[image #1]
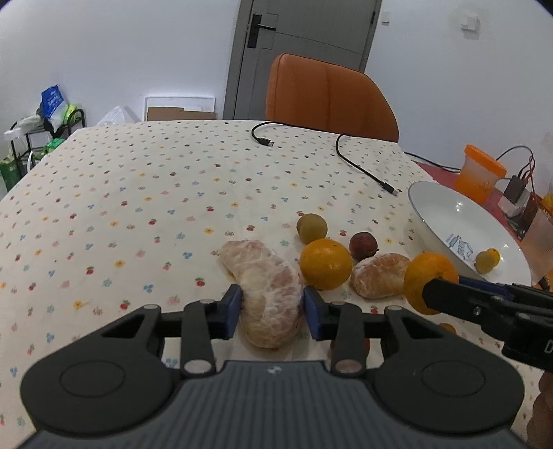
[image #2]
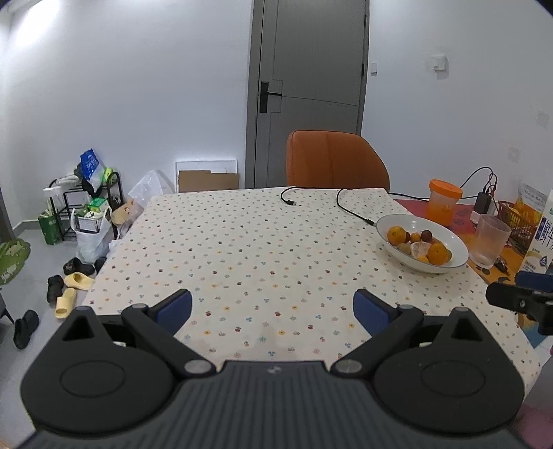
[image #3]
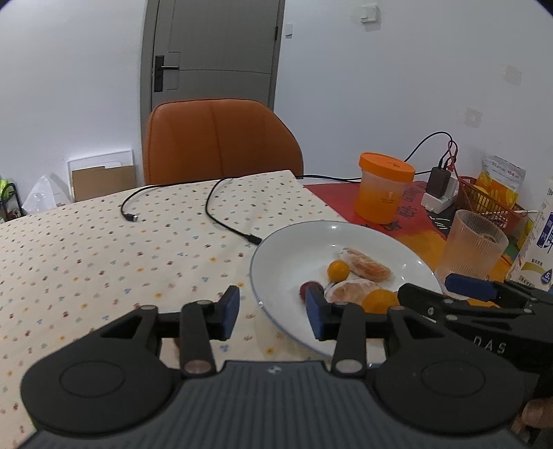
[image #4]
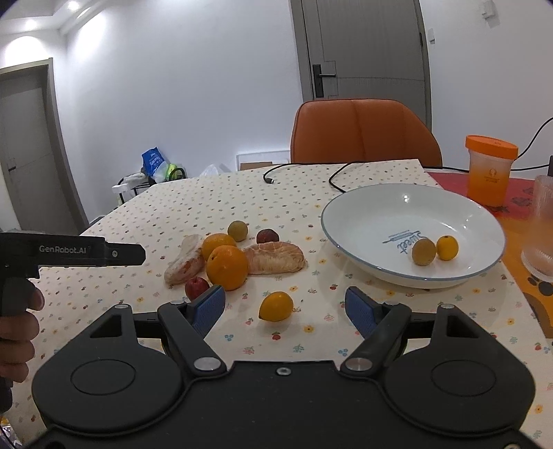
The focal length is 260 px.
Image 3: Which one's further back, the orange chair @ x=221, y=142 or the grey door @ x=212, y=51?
The grey door
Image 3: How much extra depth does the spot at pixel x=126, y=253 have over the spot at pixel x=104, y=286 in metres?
Approximately 0.049 m
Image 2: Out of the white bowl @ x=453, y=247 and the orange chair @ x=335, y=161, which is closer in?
The white bowl
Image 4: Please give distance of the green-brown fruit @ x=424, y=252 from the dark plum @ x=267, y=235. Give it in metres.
Approximately 0.164 m
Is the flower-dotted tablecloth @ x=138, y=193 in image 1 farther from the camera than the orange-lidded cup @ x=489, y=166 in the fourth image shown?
No
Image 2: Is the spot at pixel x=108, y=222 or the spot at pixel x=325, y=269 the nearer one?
The spot at pixel x=325, y=269
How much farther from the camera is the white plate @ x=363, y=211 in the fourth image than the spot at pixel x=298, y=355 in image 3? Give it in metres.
0.111 m
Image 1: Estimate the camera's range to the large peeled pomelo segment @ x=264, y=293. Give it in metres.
Approximately 0.132 m
